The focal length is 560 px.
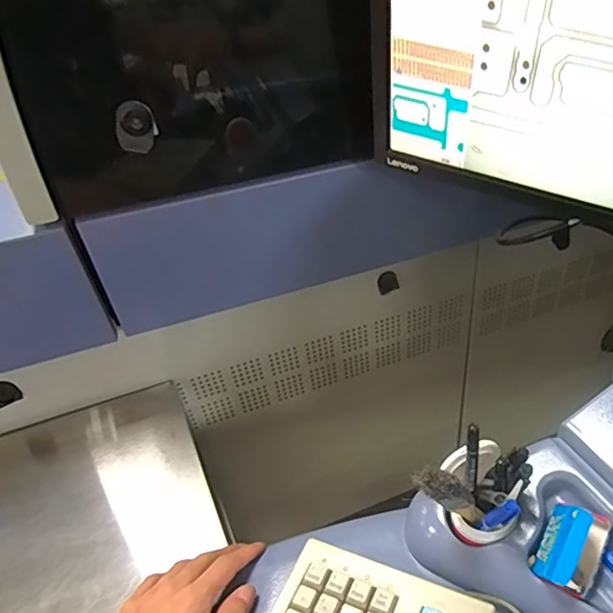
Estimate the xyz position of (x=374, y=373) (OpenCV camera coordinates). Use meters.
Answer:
(0.122, 0.119, 0.957)

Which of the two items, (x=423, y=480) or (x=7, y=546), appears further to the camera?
(x=7, y=546)

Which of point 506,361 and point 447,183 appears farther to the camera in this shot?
point 506,361

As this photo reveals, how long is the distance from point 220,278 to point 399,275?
0.283m

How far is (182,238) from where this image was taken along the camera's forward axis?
2.159 ft

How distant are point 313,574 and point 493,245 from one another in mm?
620

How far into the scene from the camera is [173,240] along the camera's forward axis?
2.153ft

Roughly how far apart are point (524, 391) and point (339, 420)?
41.3 cm

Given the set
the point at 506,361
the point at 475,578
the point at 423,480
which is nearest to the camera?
the point at 423,480

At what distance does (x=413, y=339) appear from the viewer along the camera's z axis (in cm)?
94.5

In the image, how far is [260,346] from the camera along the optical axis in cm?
85.3

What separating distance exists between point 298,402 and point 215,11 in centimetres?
93.7

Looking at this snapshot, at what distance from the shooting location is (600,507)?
0.387m

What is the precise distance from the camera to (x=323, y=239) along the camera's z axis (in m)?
0.721

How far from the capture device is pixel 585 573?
14.24 inches

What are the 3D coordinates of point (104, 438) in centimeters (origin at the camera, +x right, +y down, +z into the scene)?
(-25.7, 17.4, 75.1)

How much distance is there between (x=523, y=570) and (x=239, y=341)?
1.761ft

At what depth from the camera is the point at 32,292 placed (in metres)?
0.636

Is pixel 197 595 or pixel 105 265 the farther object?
pixel 105 265

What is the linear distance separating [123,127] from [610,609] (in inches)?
22.61

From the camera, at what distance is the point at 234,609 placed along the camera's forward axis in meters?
0.421

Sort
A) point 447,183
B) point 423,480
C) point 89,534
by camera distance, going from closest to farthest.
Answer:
point 423,480 < point 89,534 < point 447,183

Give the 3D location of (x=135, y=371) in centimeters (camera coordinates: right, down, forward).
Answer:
(-22.9, 9.4, 80.2)
